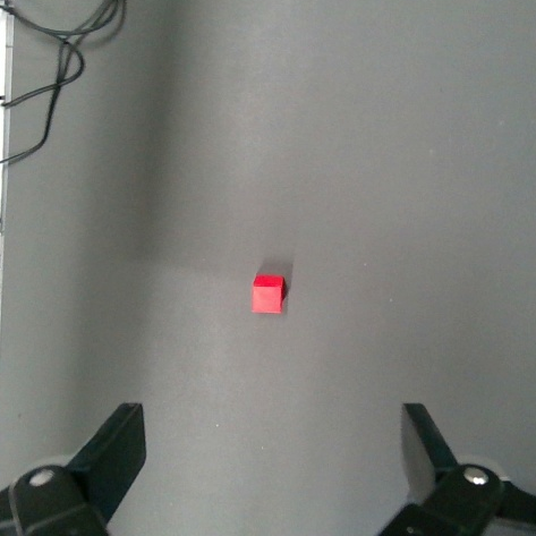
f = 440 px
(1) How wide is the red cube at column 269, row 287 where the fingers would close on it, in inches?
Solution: It measures about 1.5 inches.
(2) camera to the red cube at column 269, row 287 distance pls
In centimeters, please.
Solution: It's about 57.8 centimeters away.
